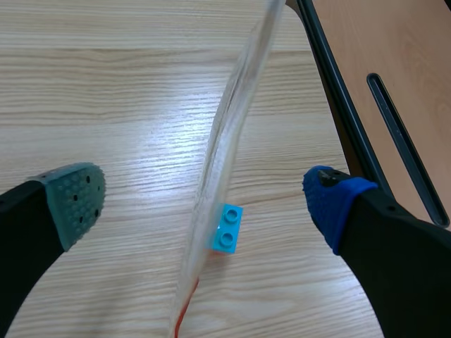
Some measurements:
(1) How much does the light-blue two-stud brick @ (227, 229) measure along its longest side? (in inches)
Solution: 1.2 inches
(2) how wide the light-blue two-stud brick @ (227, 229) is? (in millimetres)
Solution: 15 millimetres
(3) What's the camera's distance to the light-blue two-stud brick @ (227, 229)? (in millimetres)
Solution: 188 millimetres
